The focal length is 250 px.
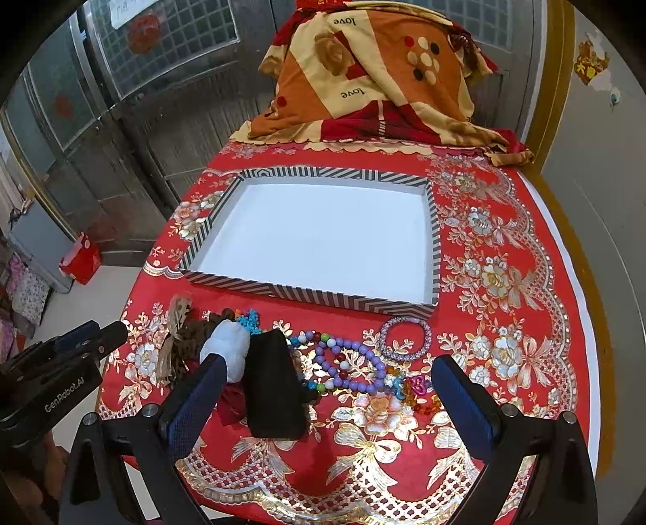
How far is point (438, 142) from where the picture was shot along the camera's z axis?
456mm

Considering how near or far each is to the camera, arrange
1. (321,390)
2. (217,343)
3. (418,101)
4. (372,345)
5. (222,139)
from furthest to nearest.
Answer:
(222,139) → (418,101) → (372,345) → (321,390) → (217,343)

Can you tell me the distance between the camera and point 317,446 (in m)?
0.213

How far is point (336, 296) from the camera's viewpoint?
25.8 cm

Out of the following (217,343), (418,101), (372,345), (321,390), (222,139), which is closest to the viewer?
(217,343)

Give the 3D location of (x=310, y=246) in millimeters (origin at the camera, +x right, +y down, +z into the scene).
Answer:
(-21, -55, 338)

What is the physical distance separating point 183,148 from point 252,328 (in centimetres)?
102.4

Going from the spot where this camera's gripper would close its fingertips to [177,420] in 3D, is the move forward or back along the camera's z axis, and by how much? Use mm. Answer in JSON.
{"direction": "back", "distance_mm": 65}

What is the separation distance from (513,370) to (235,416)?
31.9 centimetres

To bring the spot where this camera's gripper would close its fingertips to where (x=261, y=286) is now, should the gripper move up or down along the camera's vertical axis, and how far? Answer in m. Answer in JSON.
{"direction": "up", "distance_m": 0.036}

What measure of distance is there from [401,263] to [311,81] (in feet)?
1.707

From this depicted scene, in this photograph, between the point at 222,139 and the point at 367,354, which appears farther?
the point at 222,139

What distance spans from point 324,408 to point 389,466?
3.62 inches

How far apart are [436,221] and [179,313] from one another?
35.0 centimetres

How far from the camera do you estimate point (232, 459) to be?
208 millimetres

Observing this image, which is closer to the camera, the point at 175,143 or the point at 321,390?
the point at 321,390

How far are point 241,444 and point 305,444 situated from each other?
7.0cm

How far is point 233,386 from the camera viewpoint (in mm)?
220

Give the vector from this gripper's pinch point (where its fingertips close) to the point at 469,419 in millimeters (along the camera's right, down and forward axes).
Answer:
(52, 12, -59)

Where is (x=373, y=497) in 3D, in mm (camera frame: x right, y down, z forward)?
(47, 209, 177)

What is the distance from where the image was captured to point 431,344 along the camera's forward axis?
0.255 m

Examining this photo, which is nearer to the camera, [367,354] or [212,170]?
[367,354]

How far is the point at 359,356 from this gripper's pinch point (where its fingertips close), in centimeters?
13.9

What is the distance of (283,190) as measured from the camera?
41.0 centimetres

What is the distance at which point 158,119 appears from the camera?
2.265 ft

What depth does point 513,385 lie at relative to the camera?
8.37 inches

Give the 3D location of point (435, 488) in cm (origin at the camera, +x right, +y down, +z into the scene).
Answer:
(11.1, 20.5, 17.2)
